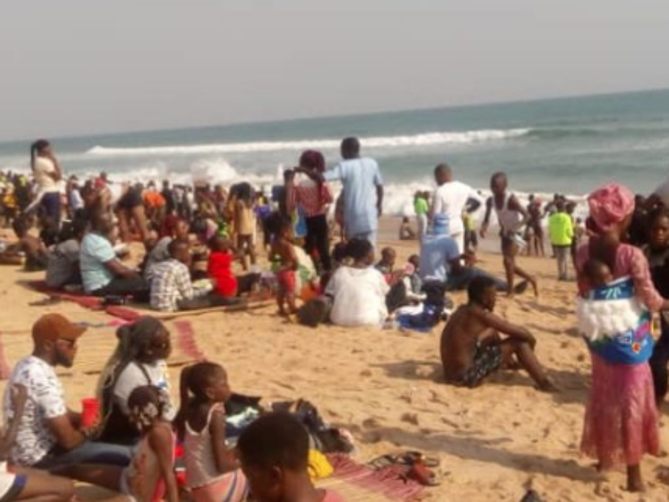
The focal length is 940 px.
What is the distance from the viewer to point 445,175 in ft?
35.2

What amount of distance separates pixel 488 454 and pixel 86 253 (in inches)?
249

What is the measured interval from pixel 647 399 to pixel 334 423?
7.63 ft

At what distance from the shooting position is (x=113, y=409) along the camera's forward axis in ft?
18.2

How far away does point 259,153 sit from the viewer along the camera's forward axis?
66.1 meters

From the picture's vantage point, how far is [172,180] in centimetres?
4161

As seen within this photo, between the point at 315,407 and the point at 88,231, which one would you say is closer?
the point at 315,407

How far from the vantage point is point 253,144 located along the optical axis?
7693 cm

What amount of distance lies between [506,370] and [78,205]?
42.1ft

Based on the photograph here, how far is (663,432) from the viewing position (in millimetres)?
6361

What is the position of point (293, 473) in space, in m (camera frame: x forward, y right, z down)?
(2.41, -0.10, 0.56)

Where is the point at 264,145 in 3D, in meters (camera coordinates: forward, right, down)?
(74.02, -5.49, -8.27)

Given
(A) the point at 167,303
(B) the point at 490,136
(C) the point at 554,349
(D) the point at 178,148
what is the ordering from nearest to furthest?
1. (C) the point at 554,349
2. (A) the point at 167,303
3. (B) the point at 490,136
4. (D) the point at 178,148

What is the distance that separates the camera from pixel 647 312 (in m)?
5.07

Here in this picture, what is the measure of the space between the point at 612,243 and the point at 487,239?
50.6ft

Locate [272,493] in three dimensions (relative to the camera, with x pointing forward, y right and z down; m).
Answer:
(2.42, -0.16, 0.62)

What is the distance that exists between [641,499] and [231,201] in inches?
417

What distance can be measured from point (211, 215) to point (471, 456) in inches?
464

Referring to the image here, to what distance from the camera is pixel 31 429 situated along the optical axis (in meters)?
5.37

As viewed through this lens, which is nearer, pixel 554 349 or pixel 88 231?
pixel 554 349

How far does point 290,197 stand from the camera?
34.9 ft

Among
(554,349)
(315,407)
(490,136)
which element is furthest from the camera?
(490,136)

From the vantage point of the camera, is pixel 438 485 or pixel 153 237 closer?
pixel 438 485
